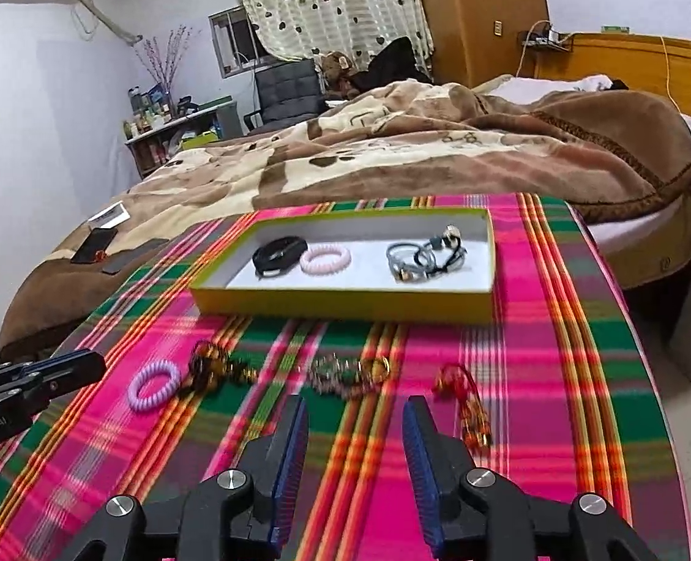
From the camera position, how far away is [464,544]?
0.06m

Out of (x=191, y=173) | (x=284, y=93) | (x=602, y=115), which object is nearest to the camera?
(x=602, y=115)

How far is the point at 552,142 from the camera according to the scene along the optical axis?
2.709ft

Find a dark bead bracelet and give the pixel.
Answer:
(218,371)

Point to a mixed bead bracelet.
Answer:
(349,374)

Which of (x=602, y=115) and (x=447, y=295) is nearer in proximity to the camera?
(x=447, y=295)

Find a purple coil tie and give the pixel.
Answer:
(153,385)

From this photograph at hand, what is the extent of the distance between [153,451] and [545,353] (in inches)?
11.38

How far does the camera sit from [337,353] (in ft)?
0.92

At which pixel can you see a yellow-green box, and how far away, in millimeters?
[343,304], 300 millimeters

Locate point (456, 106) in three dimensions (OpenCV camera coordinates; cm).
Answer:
(40.8, -65.8, 126.3)

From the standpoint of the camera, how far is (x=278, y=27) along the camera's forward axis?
7.374ft

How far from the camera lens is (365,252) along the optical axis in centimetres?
40.0

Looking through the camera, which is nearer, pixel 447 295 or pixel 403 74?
pixel 447 295

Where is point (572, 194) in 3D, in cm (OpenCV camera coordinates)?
(42.2, -16.9, 60.1)

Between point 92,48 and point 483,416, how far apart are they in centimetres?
298.3

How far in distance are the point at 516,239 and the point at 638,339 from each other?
0.583 feet

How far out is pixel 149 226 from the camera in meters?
0.85

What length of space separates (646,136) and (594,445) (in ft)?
2.65

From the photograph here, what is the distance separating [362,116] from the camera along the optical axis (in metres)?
1.37

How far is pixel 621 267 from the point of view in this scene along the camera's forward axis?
2.028ft
